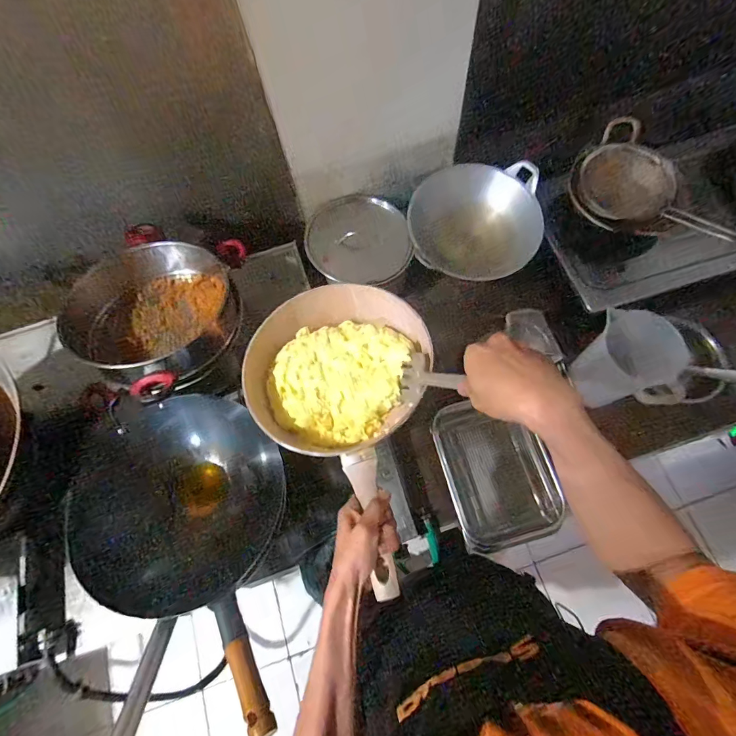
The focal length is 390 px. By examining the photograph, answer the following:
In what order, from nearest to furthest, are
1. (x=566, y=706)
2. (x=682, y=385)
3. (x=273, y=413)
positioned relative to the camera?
(x=566, y=706)
(x=273, y=413)
(x=682, y=385)

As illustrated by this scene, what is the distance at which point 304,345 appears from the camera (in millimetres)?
688

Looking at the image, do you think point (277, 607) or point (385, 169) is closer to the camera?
point (385, 169)

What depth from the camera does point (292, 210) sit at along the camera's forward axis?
110.5 centimetres

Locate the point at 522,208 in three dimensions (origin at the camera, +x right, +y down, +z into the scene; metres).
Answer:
(0.390, -0.395, 0.981)

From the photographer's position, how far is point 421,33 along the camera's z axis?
75.0cm

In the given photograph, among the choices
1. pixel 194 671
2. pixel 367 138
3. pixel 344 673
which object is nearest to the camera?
pixel 344 673

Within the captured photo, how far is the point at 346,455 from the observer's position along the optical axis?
552mm

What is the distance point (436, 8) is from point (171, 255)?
2.344 ft

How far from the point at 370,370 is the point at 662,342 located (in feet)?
1.858

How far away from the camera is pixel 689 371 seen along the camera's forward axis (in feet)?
2.365

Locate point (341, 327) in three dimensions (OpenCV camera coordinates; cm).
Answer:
(-4.6, -7.0, 70.5)

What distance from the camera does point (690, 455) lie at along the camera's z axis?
1.318 m

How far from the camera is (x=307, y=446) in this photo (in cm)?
61.1

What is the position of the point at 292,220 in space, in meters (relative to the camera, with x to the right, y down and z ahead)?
(-0.209, -0.407, 1.115)

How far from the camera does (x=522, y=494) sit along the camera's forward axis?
81.4 centimetres

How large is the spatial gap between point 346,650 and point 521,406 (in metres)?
0.336

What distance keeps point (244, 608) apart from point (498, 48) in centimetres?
170.0

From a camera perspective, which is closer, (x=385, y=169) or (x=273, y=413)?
(x=273, y=413)

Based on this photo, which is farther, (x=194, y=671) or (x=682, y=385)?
(x=194, y=671)

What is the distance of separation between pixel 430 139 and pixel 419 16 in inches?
8.90

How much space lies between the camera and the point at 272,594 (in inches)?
53.52

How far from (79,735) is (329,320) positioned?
1.594 m
